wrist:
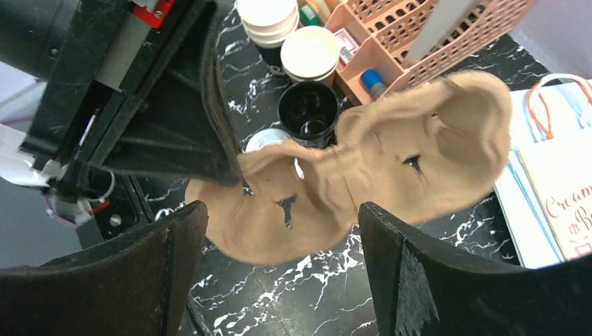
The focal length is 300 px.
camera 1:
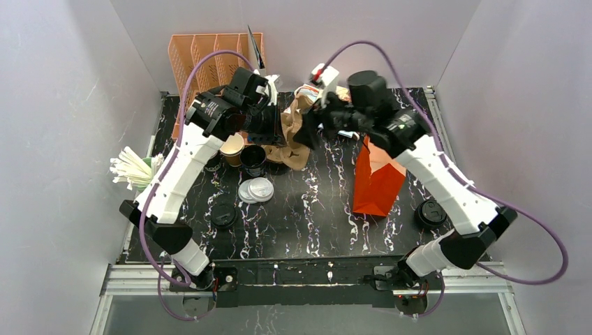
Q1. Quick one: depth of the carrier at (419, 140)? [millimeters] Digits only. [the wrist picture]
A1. 212

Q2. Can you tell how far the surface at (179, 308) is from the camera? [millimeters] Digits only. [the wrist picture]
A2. 116

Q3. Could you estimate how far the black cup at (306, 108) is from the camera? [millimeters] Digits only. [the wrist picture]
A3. 489

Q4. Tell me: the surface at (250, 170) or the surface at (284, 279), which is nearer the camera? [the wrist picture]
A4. surface at (250, 170)

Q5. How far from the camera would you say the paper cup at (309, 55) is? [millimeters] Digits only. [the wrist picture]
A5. 450

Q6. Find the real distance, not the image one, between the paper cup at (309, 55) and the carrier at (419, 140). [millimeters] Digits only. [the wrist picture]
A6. 290

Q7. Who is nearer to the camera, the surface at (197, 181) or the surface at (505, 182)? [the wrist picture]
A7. surface at (197, 181)

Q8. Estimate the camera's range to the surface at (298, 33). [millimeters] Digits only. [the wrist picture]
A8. 462

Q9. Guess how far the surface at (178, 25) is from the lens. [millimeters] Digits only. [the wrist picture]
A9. 97

